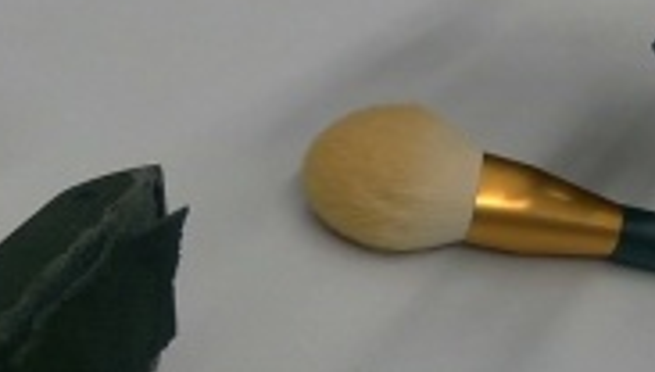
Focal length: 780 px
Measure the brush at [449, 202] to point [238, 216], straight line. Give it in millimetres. roughly 67 millimetres
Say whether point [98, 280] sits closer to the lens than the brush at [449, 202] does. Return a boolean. True
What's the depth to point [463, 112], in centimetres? Approximately 29.9 centimetres.
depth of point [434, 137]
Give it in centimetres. Approximately 23.1 centimetres.
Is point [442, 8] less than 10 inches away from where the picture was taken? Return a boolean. False
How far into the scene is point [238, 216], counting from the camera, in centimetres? Around 24.7 centimetres.
